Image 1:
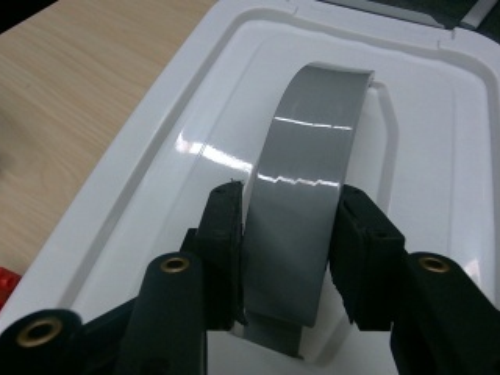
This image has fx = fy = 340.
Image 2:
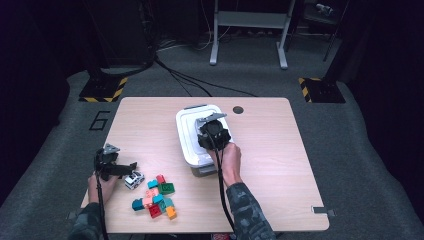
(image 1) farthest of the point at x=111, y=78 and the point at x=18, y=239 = point at x=111, y=78
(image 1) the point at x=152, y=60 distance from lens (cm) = 36.1
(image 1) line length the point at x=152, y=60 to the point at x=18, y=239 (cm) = 21.6
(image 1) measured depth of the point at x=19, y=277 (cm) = 22.5
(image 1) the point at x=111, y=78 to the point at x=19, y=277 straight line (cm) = 20.9
